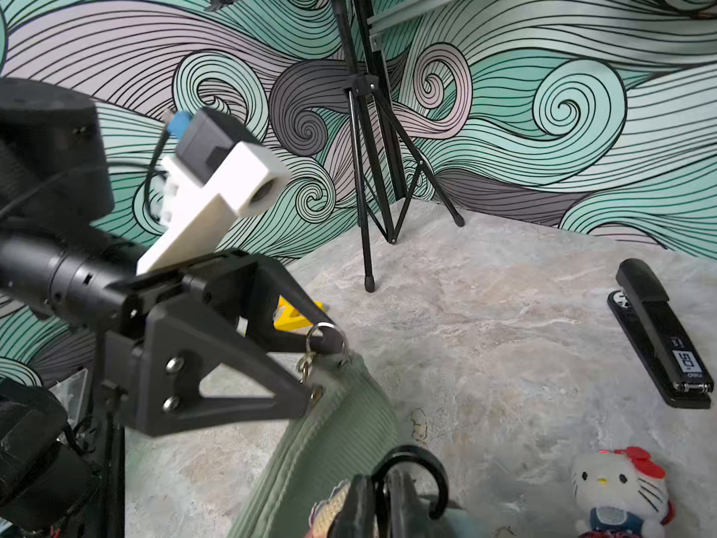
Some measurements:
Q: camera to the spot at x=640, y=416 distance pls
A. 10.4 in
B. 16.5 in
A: A
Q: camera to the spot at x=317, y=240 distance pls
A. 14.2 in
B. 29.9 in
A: B
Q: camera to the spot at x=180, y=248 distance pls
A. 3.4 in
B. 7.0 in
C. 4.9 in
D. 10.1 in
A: B
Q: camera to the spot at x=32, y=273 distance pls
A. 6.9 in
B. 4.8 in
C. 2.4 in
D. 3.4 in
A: A
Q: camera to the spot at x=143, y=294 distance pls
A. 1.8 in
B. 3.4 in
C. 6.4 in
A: C
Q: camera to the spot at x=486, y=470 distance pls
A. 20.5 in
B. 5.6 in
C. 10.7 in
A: C
